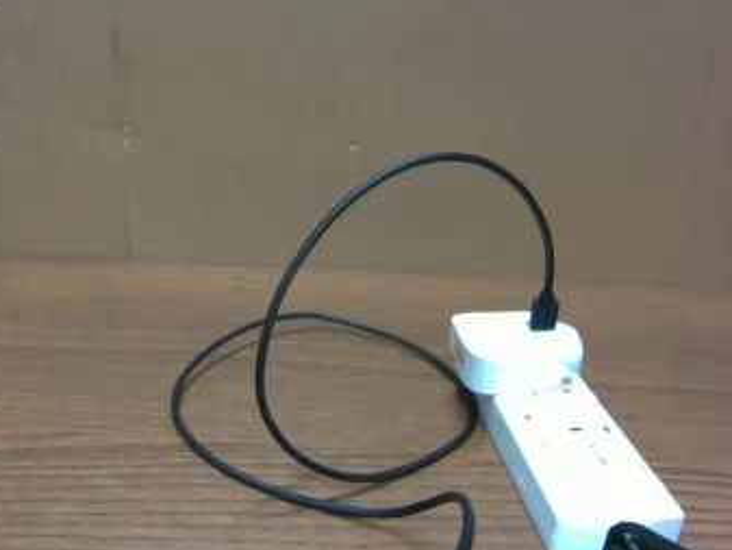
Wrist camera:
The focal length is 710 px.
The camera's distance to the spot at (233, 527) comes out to 34 centimeters.
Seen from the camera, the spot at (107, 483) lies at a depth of 35 centimeters.
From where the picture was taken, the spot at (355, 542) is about 34 centimeters away.
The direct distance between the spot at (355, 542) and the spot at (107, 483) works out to 13 centimeters.
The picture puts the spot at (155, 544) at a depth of 32 centimeters.
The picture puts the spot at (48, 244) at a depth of 61 centimeters.
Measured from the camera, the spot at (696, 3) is 55 centimeters away.
